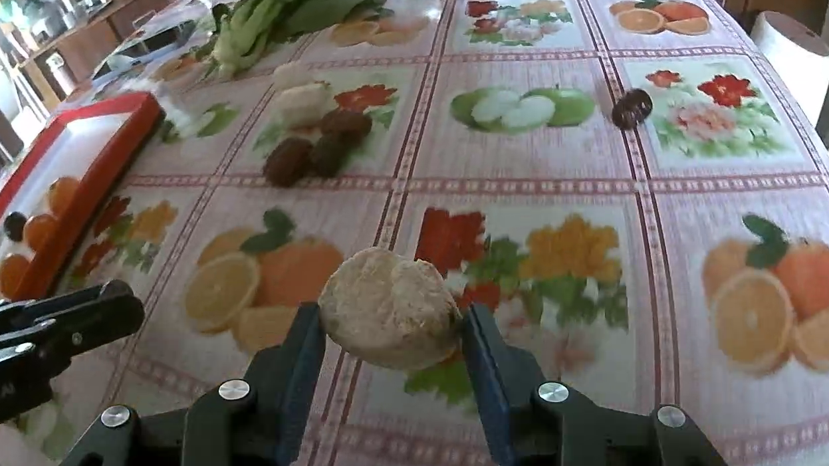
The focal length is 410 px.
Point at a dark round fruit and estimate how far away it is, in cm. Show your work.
Pixel: (286, 165)
Endpoints: (271, 184), (307, 139)
Span in the image = √((307 − 271)² + (184 − 139)²) = 58 px
Physical span ≈ 3.1 cm
Depth = focal length × physical span ÷ span in the image = 410 × 3.1 ÷ 58 = 21.9 cm
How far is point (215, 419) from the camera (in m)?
0.064
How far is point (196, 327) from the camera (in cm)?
17.7
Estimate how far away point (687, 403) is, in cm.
10.4
